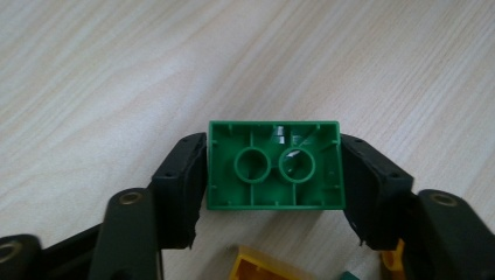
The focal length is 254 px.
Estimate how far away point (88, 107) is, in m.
0.120
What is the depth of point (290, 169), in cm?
9.0
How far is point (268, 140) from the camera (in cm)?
9.2
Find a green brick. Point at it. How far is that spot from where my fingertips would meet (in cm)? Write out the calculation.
Where the fingertips would meet: at (269, 156), depth ≈ 11.4 cm
Green brick: at (274, 167), depth ≈ 8.8 cm
Ahead = object depth − fingertip depth = 8.8 − 11.4 = -2.6 cm
Right of the fingertips ≈ 0.0 cm
Down from the fingertips ≈ 0.2 cm
Distance = √(ahead² + right² + down²) = √((-2.6)² + 0.0² + 0.2²) = 2.6 cm
